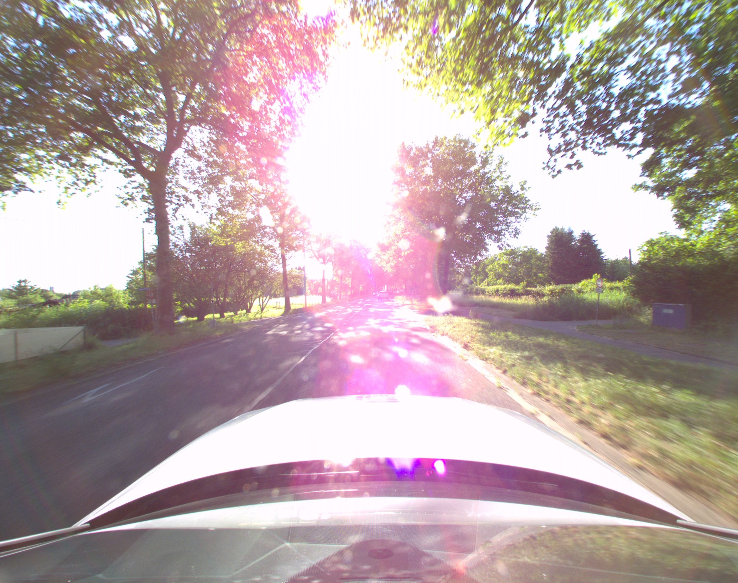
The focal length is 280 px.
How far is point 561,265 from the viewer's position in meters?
59.3

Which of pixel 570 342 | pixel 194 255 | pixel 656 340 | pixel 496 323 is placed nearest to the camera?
pixel 570 342

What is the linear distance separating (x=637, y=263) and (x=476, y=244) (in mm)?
9879

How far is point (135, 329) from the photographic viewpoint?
21.0m

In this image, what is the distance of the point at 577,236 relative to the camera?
2739 inches

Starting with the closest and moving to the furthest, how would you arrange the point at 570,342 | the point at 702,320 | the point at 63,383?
1. the point at 63,383
2. the point at 570,342
3. the point at 702,320

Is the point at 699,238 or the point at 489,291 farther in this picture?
the point at 489,291

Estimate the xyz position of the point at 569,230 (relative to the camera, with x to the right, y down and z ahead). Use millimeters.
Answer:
(50959, -15374, 72024)

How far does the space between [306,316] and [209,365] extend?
11.6 metres

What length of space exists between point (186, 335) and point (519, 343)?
33.2ft

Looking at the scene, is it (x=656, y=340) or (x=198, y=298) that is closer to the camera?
(x=656, y=340)

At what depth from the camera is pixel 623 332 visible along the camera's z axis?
13.7m

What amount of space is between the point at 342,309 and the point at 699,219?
21992 mm

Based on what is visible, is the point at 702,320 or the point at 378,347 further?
the point at 702,320

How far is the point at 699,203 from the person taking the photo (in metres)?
15.2

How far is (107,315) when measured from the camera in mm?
19355

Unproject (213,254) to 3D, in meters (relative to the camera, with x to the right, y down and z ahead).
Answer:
(-16.82, -3.64, 28.88)

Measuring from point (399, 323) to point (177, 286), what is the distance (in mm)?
19760

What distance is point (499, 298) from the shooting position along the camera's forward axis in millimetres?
40488

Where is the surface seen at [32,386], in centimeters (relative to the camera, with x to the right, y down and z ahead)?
(-558, 156, 451)

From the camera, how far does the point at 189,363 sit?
19.7ft

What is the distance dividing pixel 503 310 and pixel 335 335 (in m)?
26.9

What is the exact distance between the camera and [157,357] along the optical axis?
6.73m
